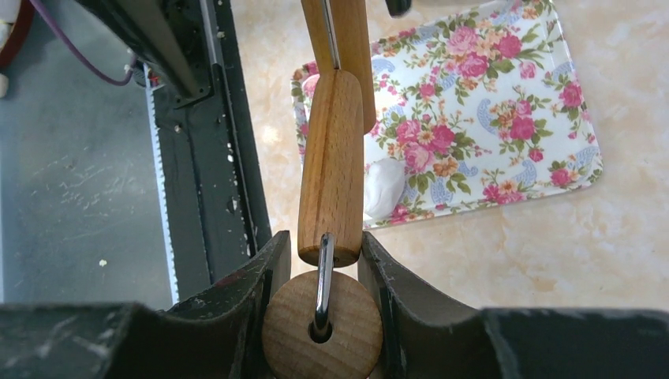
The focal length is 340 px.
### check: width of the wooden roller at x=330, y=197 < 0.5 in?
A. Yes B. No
B.

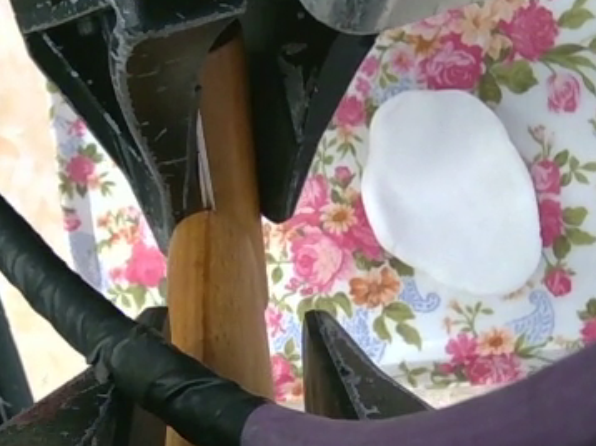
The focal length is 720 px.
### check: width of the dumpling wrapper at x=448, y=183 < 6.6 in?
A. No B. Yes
B.

